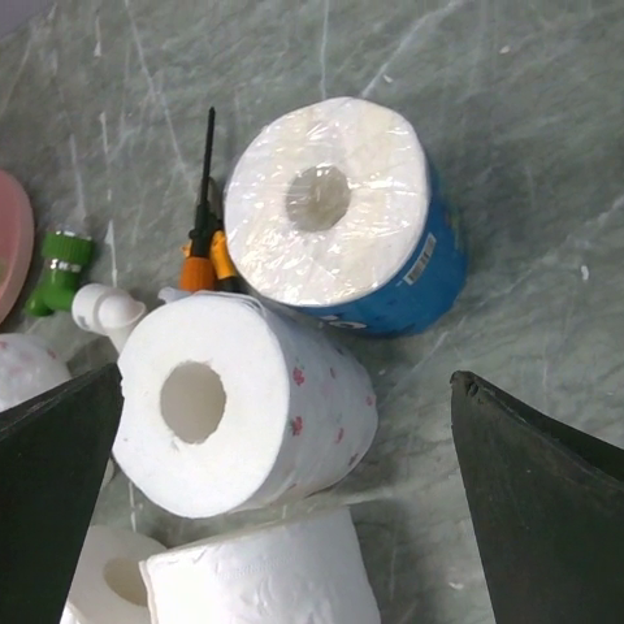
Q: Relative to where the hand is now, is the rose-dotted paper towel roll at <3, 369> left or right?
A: left
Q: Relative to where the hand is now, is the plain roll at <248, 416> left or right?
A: left
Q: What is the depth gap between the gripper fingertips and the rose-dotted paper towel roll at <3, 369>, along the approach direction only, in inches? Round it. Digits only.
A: 5
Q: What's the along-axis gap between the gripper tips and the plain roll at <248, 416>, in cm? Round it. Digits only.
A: 5
